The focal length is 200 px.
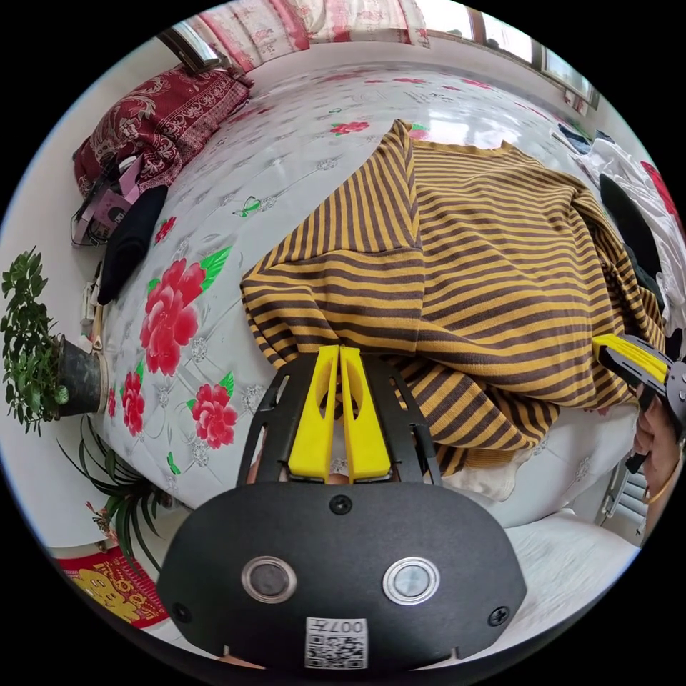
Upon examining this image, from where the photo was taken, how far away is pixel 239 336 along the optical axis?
195 mm

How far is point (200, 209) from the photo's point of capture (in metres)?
0.263

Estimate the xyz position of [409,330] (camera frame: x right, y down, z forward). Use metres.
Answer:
(0.041, -0.011, 0.122)

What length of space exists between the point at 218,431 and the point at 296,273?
184 mm

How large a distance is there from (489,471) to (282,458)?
16.0 centimetres

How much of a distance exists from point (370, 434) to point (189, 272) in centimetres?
32.0

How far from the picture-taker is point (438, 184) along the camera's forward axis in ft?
0.561

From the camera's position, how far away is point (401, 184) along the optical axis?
0.525 ft

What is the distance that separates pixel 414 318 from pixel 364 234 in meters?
0.093

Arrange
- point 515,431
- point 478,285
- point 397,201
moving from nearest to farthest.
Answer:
point 515,431, point 478,285, point 397,201

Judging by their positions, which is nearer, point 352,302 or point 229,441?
point 352,302

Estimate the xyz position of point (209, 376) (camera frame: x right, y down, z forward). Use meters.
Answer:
(-0.153, 0.031, 0.196)

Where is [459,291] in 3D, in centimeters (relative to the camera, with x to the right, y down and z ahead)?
(9.1, -4.5, 14.0)

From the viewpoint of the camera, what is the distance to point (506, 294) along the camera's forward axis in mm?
121

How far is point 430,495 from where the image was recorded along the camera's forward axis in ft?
0.153

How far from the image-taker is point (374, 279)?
5.61 inches

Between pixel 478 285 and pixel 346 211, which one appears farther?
pixel 346 211

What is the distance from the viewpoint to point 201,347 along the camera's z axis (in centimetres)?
20.4

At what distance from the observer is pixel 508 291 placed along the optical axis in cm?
12.1

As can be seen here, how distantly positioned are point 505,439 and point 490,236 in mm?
184

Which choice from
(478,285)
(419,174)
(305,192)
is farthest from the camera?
(305,192)

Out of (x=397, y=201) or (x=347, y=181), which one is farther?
(x=347, y=181)

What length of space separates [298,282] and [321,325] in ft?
0.170
